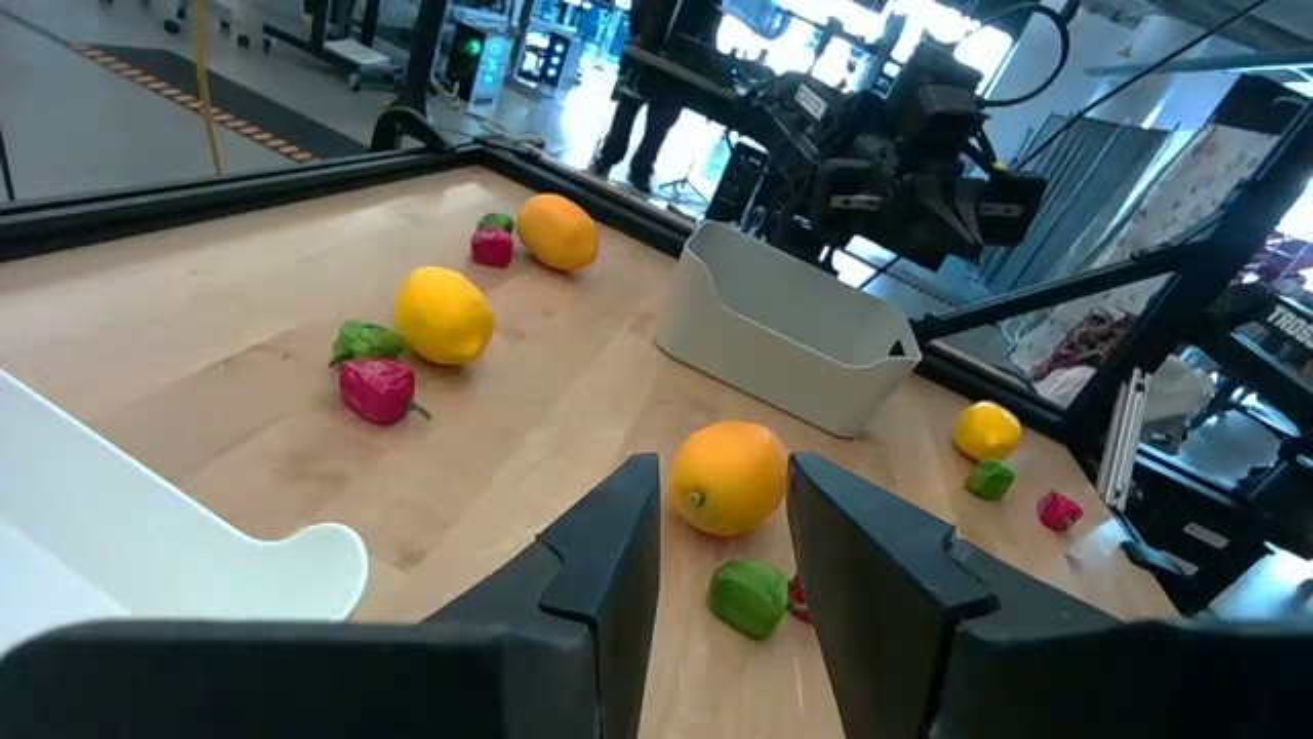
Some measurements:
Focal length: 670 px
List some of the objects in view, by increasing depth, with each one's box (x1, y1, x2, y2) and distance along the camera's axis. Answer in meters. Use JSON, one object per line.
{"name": "white plastic bin", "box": [0, 372, 369, 655], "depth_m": 0.189}
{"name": "green pepper", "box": [708, 560, 788, 640], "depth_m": 0.291}
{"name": "red pepper", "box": [339, 359, 431, 425], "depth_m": 0.312}
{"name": "orange fruit", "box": [669, 421, 788, 536], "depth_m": 0.322}
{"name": "green pepper", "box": [330, 320, 406, 365], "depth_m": 0.337}
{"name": "orange fruit", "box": [394, 267, 494, 365], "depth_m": 0.358}
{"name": "green pepper", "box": [966, 460, 1016, 501], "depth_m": 0.510}
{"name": "red pepper", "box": [472, 228, 513, 267], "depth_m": 0.516}
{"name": "red pepper", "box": [1036, 491, 1083, 532], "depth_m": 0.517}
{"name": "orange fruit", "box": [517, 193, 599, 271], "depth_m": 0.538}
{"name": "orange fruit", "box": [952, 402, 1022, 460], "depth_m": 0.553}

